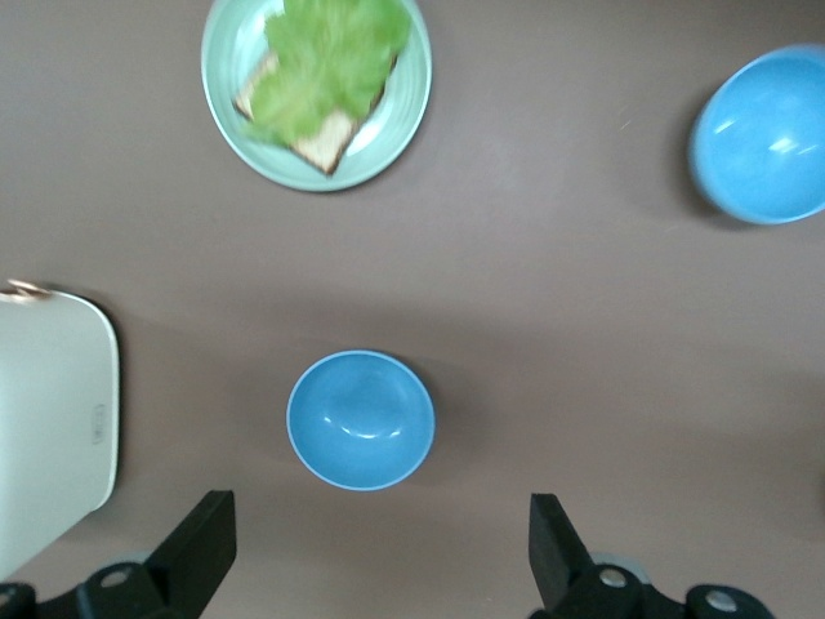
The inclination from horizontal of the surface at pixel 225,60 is 29°.
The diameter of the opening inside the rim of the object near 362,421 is 0.122 meters.
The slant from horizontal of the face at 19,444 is 90°.
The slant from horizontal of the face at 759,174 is 10°.
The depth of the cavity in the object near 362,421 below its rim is 0.042 meters.
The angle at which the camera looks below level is 80°.
